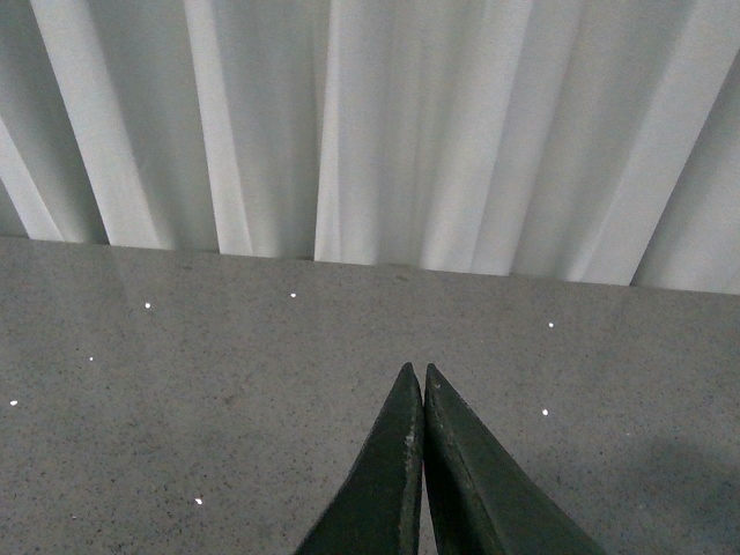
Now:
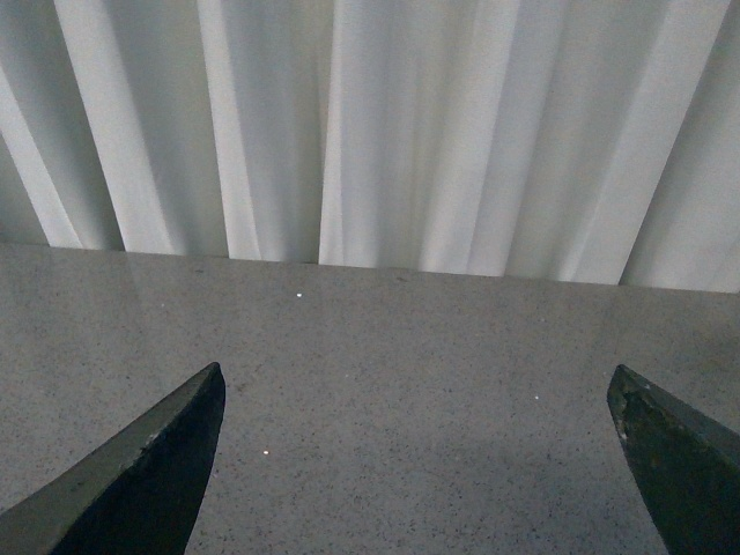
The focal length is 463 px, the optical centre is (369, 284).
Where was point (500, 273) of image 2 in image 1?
[506, 272]
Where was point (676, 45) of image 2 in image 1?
[707, 29]
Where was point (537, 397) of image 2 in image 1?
[545, 411]
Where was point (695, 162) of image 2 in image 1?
[718, 157]
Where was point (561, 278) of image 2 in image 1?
[570, 277]
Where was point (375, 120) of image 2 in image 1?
[375, 109]
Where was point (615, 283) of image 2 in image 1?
[627, 284]
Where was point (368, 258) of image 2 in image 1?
[367, 255]
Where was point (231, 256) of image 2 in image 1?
[222, 251]
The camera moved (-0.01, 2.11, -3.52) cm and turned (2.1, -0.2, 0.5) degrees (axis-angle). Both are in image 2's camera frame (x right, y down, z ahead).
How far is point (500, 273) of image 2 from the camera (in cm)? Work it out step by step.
Match in image 1: (506, 272)
Lens distortion: small
Corrected for the turn = (506, 272) rotated by (-2.1, 0.2, -0.5) degrees = (508, 288)
Shift in y = 288 − 273 = 15 px
Pixels from centre = 288 − 284 = 4 px
Depth = (focal length × move down − pixels from centre × move ahead) ÷ shift = (463 × 2.11 − 4 × (-3.52)) ÷ 15 = (976.93 − (-14.08)) ÷ 15 = 991.01 ÷ 15 = 66.1 cm
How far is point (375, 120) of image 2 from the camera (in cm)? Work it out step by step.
Match in image 1: (375, 109)
Lens distortion: small
Corrected for the turn = (375, 109) rotated by (-2.1, 0.2, -0.5) degrees = (375, 128)
Shift in y = 128 − 120 = 8 px, too small to triangulate
Estimated depth ≈ 55.1 cm
